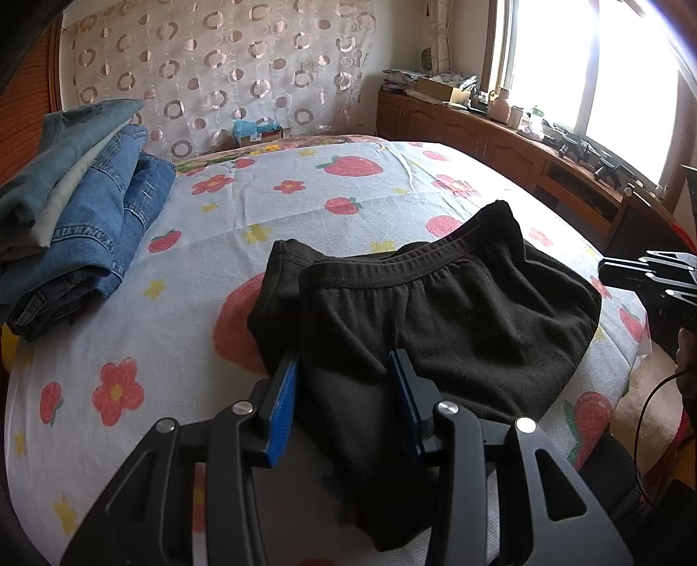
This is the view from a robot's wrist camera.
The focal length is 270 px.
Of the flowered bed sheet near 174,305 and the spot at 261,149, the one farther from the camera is the spot at 261,149.
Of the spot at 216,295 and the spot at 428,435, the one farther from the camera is the spot at 216,295.
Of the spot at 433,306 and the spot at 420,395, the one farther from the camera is the spot at 433,306.
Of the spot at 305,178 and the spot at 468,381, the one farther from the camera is the spot at 305,178.
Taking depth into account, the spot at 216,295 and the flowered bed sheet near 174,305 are three centimetres apart.
